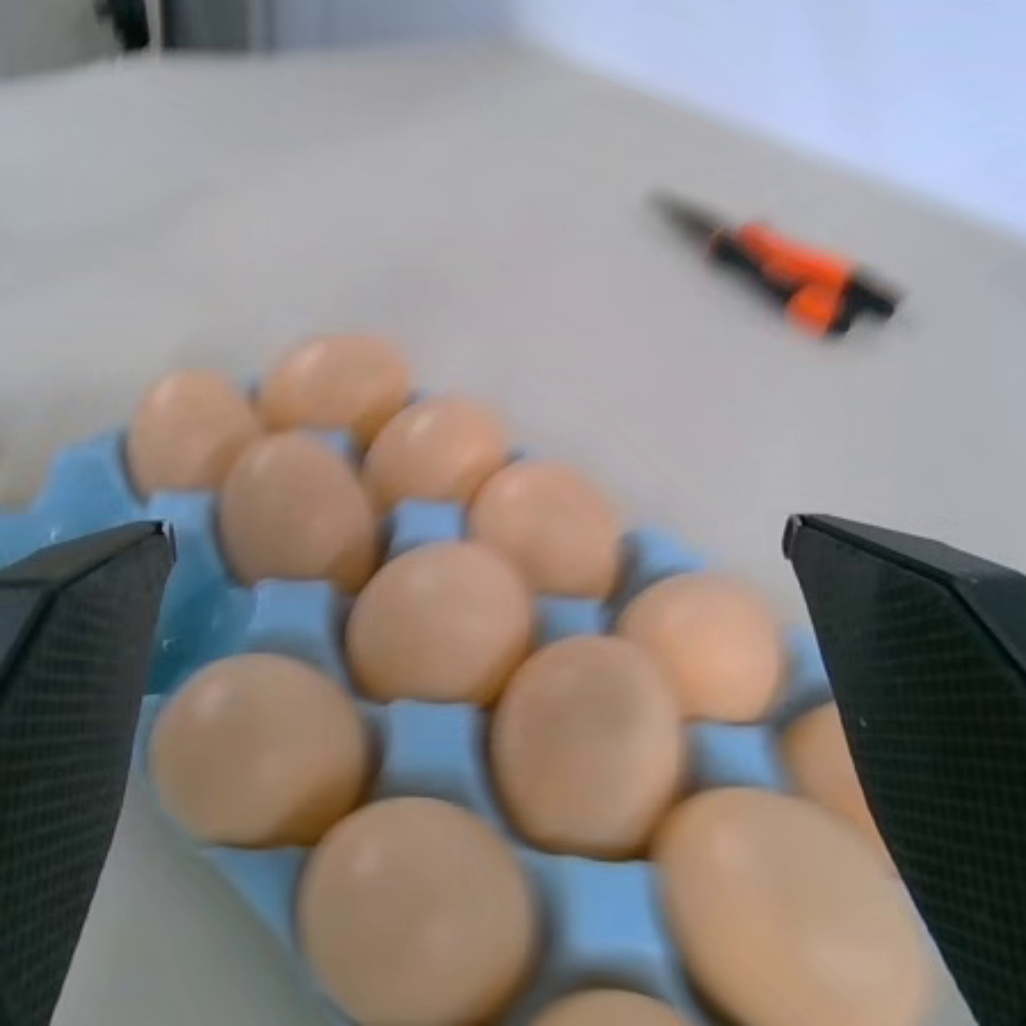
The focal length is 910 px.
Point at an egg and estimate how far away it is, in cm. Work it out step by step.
Position in the image: (414, 906)
Endpoints: (298, 911), (535, 911)
Size in pixels = 535 − 298 = 237 px
True size ≈ 4.2 cm
Depth = focal length × true size ÷ size in pixels = 910 × 4.2 ÷ 237 = 16.1 cm
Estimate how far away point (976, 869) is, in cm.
6.9
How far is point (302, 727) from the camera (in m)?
0.175
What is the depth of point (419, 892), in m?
0.151
